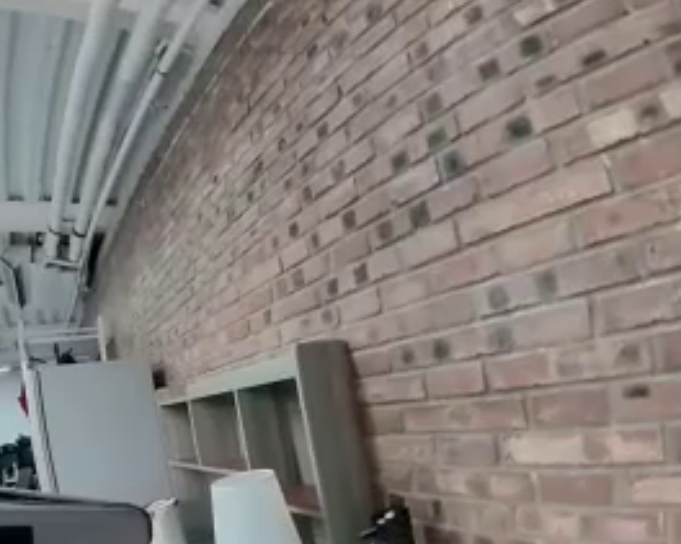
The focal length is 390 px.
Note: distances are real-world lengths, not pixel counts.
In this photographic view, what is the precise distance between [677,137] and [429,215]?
1.221ft

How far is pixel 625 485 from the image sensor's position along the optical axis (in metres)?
0.38

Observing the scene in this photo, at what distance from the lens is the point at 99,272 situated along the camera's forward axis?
9.813 feet

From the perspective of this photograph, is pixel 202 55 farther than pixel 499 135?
Yes

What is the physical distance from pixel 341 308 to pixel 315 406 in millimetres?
212

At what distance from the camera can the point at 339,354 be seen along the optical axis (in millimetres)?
751

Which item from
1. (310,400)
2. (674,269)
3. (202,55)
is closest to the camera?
(674,269)

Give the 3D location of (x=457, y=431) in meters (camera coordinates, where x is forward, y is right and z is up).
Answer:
(0.573, 0.189, -0.251)

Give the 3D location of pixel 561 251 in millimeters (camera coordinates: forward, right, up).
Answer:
(485, 290, 37)

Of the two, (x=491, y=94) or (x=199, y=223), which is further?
(x=199, y=223)

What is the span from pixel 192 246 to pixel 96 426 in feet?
2.69

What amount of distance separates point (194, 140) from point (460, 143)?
1132mm

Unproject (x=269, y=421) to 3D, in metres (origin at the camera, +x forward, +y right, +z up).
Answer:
(0.860, -0.169, -0.343)

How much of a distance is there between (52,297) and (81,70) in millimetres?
2901

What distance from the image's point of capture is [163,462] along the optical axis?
57.52 inches

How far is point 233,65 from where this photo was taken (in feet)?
4.09

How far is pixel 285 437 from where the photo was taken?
87.1 centimetres

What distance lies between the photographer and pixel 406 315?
671mm

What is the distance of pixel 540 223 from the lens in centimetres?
51.1

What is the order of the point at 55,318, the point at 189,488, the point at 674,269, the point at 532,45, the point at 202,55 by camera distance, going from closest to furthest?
the point at 674,269, the point at 532,45, the point at 189,488, the point at 202,55, the point at 55,318

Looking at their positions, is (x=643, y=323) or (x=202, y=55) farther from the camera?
(x=202, y=55)

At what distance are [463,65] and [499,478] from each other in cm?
65.9

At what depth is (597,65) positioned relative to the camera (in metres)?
0.46
